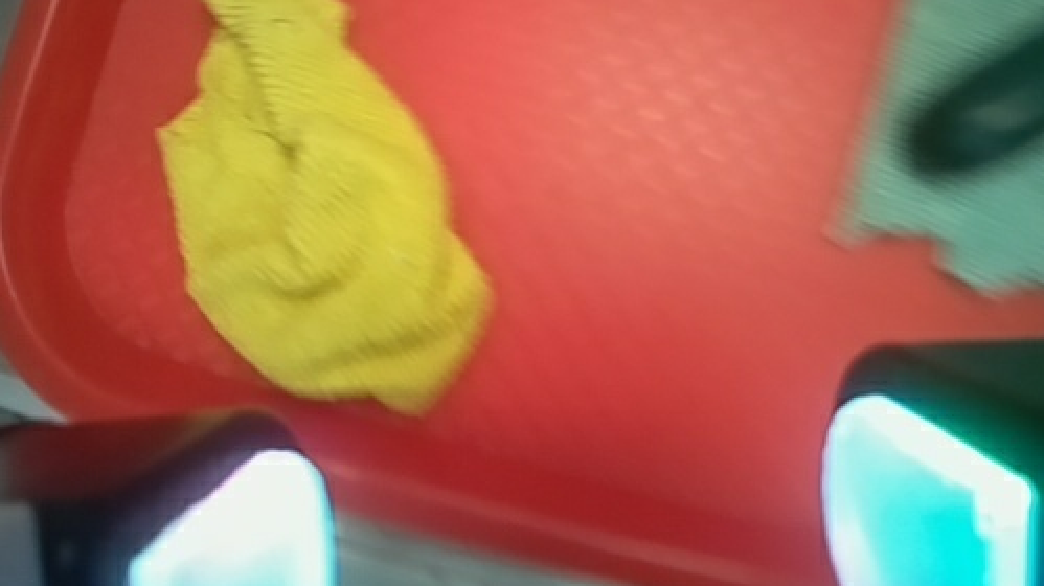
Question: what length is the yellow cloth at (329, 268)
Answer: 10.2 cm

